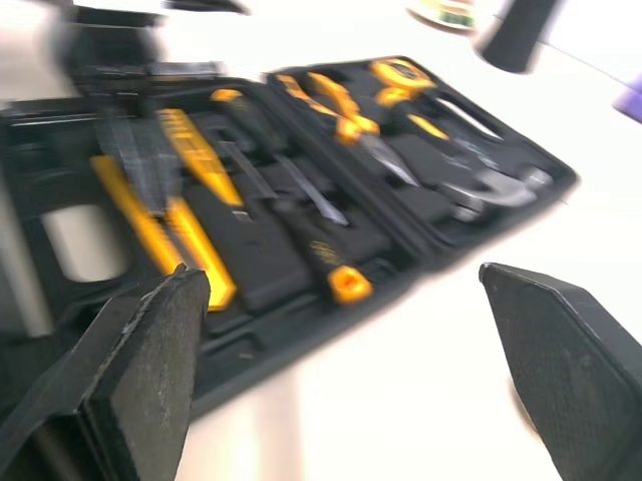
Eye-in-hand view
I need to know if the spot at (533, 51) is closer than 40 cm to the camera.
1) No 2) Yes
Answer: 1
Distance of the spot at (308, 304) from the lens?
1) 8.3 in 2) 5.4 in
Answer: 1
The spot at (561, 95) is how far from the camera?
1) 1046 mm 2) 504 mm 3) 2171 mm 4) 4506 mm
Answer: 2
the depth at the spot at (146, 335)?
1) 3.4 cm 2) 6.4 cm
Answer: 2
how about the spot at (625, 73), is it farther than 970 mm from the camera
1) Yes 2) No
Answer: 2
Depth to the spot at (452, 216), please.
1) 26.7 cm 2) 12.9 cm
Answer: 1
